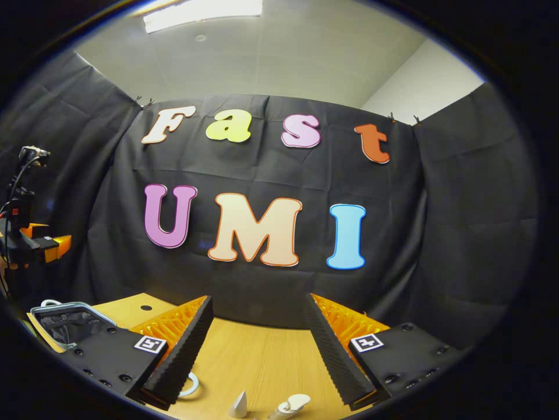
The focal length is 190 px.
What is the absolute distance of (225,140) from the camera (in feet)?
2.812

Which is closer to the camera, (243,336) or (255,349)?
(255,349)

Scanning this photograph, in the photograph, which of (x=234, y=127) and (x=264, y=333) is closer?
(x=264, y=333)

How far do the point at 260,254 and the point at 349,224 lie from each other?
406 mm

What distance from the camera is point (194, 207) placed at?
74.6 cm

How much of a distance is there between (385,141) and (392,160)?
139 millimetres

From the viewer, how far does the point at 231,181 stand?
79.2 cm

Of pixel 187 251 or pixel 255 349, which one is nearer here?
pixel 255 349

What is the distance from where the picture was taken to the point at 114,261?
25.63 inches

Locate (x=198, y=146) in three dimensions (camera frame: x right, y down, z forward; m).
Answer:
(-0.403, -0.372, 0.832)

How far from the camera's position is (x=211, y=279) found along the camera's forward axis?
0.691 metres

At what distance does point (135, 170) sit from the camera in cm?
75.5

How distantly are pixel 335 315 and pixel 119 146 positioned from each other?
1.320 m

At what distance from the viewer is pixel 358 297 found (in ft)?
2.314

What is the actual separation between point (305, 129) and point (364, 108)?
195.1 cm

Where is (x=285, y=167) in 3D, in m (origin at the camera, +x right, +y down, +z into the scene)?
(0.031, -0.225, 0.846)

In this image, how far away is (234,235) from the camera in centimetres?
74.0
